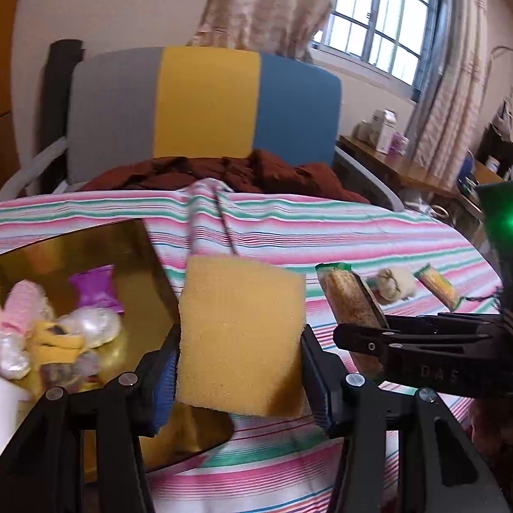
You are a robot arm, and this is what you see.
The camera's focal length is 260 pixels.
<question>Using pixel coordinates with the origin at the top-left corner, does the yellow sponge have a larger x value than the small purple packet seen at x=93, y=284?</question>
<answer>yes</answer>
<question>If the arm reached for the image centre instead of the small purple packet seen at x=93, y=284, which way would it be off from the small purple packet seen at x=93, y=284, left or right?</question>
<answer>right</answer>
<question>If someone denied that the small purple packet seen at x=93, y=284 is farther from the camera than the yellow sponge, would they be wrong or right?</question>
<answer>wrong</answer>
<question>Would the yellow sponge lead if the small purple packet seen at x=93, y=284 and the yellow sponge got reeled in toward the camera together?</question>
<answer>yes</answer>
